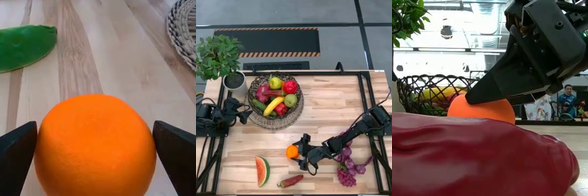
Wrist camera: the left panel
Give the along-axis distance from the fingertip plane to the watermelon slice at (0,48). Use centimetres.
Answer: 11.1
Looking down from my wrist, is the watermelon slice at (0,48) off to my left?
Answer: Yes
